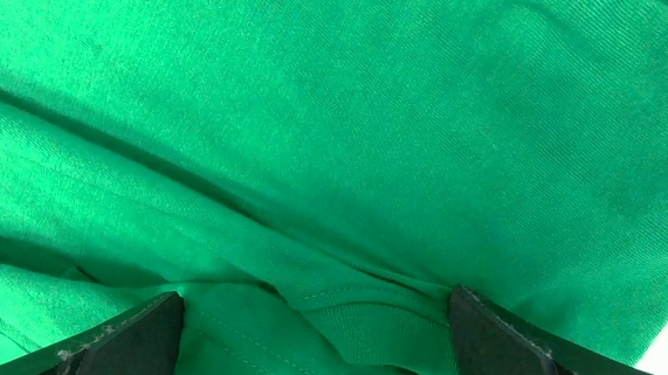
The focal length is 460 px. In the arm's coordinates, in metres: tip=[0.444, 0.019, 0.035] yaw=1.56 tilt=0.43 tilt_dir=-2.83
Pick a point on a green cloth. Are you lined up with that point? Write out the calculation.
Green cloth: at (308, 145)
Spot straight below the gripper: (316, 299)
Offset right in the image: about -0.002 m
Offset up in the image: about 0.050 m
Image right, in the arm's axes = (cos(yaw), sin(yaw)) = (cos(1.56), sin(1.56)) = (0.011, 1.000)
Image up, in the arm's axes = (-sin(yaw), cos(yaw)) = (-1.000, 0.011)
Move = offset right * image right + offset up * image up = -0.002 * (0.011, 1.000) + 0.050 * (-1.000, 0.011) = (-0.050, -0.001) m
Target = tip + move = (0.444, 0.019) + (-0.050, -0.001) = (0.394, 0.018) m
Length of the move = sqrt((-0.050)^2 + (-0.001)^2) = 0.050 m
Lined up (within 0.02 m)? 0.050 >= 0.02, so no
